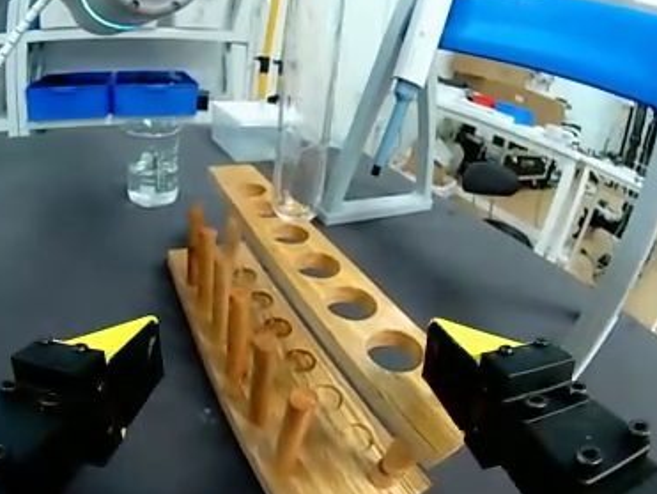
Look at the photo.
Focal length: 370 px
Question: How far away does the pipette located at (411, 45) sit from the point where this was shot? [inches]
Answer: 11.0in

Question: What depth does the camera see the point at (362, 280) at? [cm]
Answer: 17.1cm

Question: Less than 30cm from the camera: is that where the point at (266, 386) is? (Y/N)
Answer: Y

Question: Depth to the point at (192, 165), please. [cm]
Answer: 48.8cm

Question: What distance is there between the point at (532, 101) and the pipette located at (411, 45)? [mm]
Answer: 3134mm

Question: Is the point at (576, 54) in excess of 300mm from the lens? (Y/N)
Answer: N

